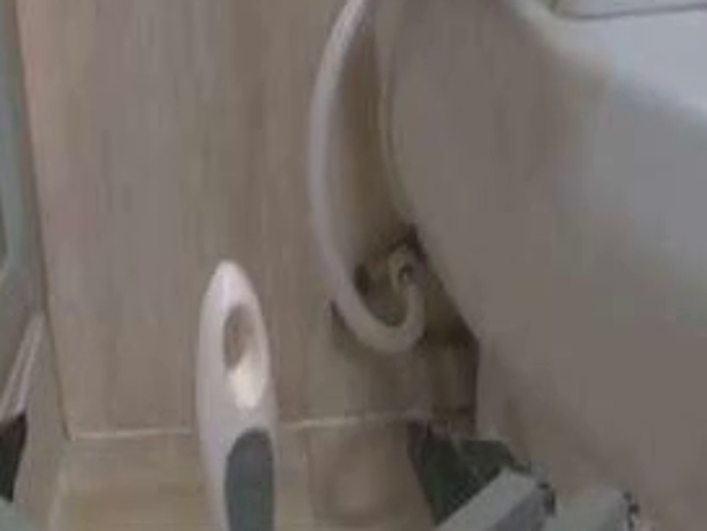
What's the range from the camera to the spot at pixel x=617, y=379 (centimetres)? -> 44.3 cm
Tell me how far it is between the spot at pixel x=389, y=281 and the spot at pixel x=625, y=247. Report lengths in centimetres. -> 41.2 cm
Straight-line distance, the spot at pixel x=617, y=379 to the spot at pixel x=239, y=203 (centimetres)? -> 44.1 cm
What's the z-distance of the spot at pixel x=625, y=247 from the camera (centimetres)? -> 41.6 cm
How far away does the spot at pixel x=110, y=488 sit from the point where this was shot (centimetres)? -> 77.3 cm
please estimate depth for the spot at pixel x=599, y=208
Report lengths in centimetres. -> 42.8 cm
